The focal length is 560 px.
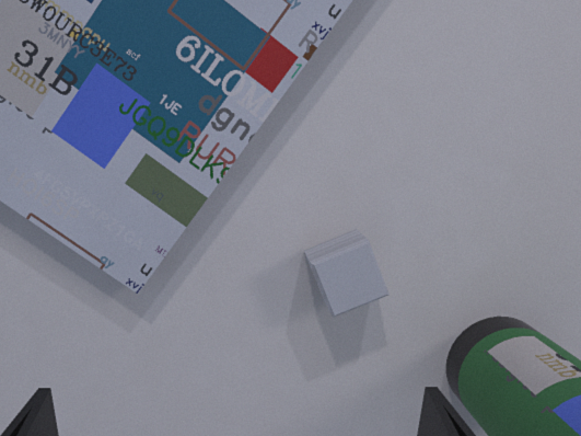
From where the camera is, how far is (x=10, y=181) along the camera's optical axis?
219 millimetres

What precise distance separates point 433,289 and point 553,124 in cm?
8.8

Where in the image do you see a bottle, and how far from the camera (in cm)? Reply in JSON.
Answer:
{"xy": [569, 419], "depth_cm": 18.6}

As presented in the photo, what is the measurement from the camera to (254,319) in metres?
0.255

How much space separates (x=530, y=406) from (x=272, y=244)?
0.117 m

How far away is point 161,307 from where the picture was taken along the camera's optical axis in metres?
0.249

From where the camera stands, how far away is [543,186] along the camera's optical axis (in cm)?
25.8

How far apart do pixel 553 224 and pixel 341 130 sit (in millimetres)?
105

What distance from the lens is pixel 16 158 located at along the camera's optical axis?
0.218 metres

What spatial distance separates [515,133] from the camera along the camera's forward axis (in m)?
0.252

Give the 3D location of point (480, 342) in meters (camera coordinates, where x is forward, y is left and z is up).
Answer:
(0.250, -0.083, -0.054)

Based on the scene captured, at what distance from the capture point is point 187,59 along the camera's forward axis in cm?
21.8

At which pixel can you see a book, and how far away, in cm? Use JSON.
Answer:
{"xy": [114, 93], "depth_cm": 21.8}

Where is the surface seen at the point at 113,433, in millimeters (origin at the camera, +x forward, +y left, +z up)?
(257, 84, -102)

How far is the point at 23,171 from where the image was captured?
21.9 cm

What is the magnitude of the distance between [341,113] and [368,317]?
9.3 centimetres
